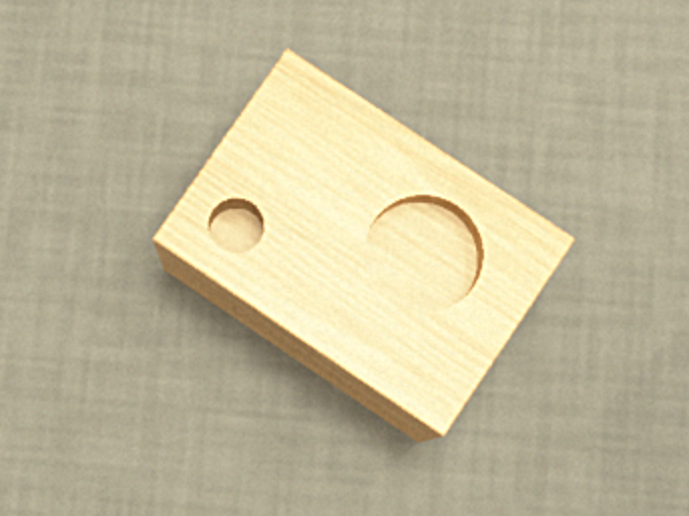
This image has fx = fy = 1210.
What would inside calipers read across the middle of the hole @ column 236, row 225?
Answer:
2 cm
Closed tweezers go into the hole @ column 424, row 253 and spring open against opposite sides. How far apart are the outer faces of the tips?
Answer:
4 cm
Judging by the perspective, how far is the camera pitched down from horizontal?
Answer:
78 degrees
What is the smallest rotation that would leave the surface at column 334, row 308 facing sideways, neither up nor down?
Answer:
90 degrees
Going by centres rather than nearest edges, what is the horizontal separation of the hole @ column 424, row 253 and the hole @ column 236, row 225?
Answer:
6 cm
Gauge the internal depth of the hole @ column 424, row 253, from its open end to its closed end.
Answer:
1 cm
